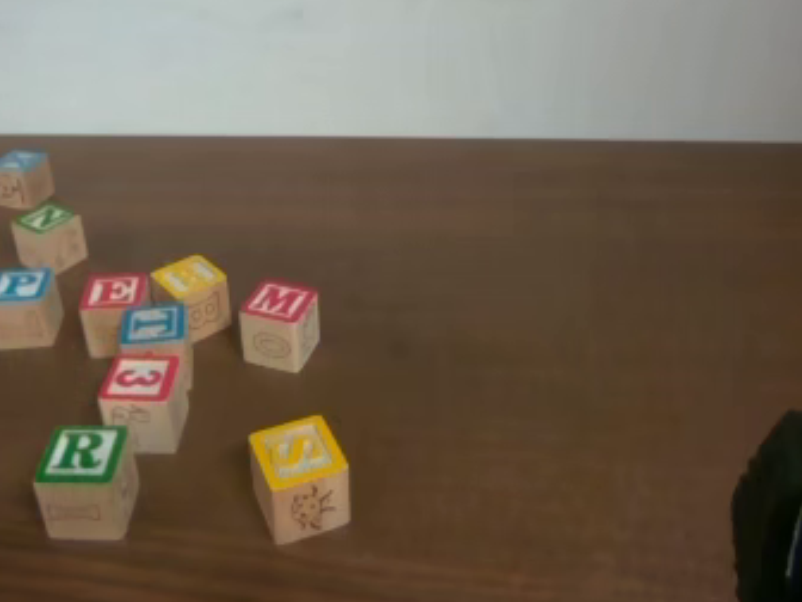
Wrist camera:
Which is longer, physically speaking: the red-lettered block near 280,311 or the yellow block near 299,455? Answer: the red-lettered block
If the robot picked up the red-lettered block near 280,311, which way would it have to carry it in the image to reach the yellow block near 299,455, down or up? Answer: down
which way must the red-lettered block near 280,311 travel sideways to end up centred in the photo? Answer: right
